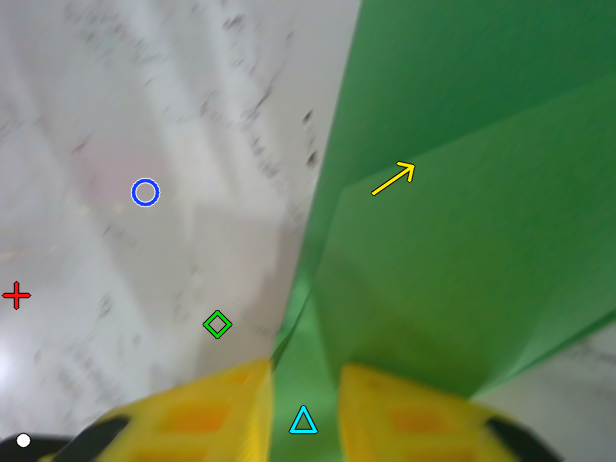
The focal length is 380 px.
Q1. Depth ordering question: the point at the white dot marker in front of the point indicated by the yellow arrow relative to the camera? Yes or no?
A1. No.

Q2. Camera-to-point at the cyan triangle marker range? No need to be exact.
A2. The camera is 4 inches from the point at the cyan triangle marker.

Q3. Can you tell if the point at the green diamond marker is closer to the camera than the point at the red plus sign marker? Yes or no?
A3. Yes.

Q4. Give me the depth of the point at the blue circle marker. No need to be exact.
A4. The depth is 5 inches.

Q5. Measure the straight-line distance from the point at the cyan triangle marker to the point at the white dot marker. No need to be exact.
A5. Close to 3 inches.

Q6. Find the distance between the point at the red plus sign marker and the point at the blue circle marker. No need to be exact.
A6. About 7 inches.

